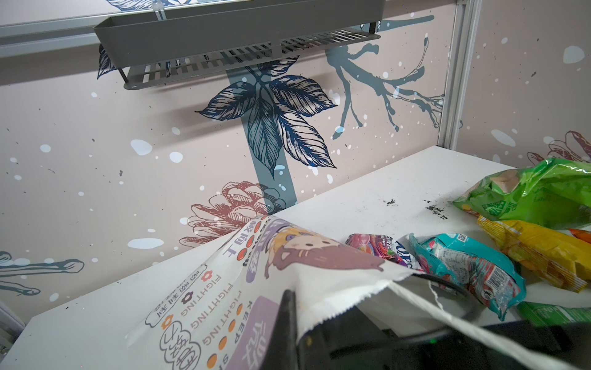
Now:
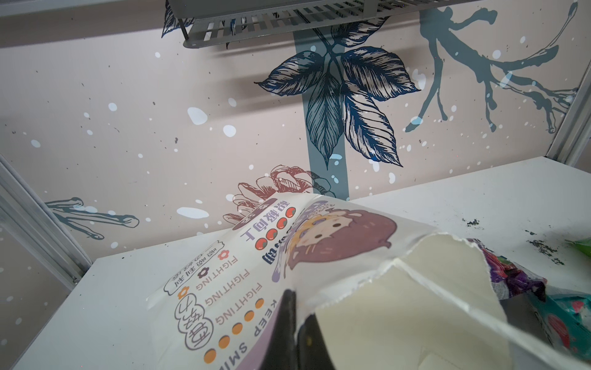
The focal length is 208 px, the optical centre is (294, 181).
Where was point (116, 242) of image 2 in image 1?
[56, 293]
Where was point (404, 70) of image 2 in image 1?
[321, 91]
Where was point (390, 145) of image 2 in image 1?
[323, 152]
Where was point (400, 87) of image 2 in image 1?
[321, 104]
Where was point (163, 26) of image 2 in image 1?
[98, 68]
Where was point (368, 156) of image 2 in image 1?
[307, 163]
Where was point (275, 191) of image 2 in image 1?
[229, 206]
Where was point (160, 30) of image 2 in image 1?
[95, 73]
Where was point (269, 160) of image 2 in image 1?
[218, 178]
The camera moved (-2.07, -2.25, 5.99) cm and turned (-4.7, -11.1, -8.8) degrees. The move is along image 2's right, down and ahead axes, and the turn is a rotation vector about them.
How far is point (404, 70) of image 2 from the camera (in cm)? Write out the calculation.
Same point in image 1: (321, 91)
Lens distortion: small, but non-square pixels can throw off triangulation
Depth by eye ≈ 41.4 cm
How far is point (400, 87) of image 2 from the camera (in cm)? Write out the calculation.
Same point in image 1: (321, 104)
Lens distortion: small, but non-square pixels can throw off triangulation
Depth by eye ≈ 42.7 cm
